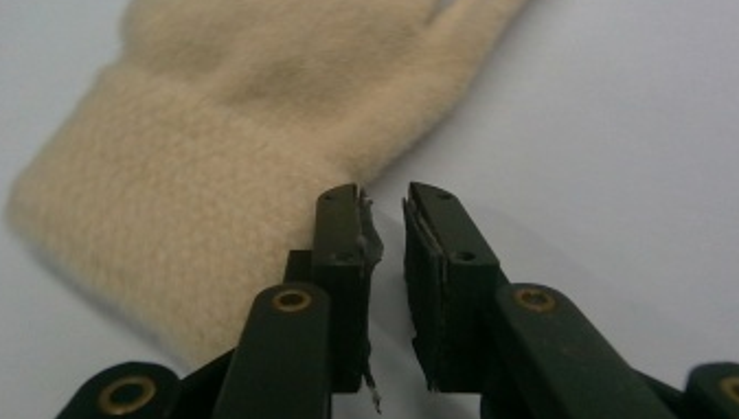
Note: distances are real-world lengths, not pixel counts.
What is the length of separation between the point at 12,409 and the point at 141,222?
0.06 meters

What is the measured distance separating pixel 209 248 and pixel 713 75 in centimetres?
14.2

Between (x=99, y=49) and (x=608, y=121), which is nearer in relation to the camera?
(x=608, y=121)

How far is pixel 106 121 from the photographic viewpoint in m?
0.12

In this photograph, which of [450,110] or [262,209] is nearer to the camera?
[262,209]

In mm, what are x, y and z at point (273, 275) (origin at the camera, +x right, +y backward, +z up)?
(-19, -95, -13)

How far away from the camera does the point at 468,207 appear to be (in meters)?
0.12

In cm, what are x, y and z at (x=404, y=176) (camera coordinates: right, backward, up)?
(0.8, -11.3, 0.8)

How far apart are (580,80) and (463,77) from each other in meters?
0.04

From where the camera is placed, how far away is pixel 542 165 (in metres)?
0.13

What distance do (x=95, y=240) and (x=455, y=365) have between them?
0.259 feet

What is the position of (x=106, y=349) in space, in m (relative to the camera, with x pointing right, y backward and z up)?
(-0.062, -0.109, -0.033)

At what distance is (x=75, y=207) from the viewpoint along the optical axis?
105 mm

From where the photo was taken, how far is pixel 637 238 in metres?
0.12

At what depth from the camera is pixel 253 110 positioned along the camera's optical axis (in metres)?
0.12

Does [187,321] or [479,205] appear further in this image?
[479,205]

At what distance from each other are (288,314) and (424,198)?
38mm

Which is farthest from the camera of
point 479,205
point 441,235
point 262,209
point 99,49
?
point 99,49

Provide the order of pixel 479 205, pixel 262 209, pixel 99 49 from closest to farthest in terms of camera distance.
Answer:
pixel 262 209 < pixel 479 205 < pixel 99 49

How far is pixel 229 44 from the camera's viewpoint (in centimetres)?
13.7

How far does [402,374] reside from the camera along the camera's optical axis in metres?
0.11

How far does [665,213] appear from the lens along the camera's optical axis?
0.390ft

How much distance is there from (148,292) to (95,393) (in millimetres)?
45
